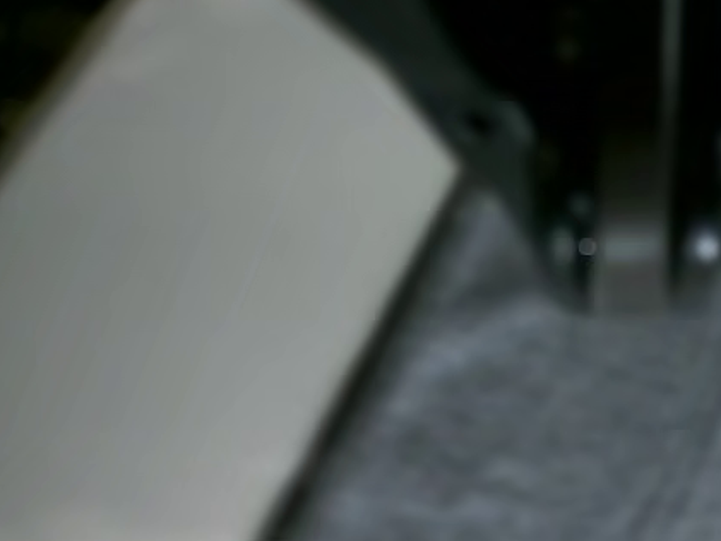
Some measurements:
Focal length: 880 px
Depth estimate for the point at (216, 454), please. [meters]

0.232m

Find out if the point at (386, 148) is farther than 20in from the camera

no

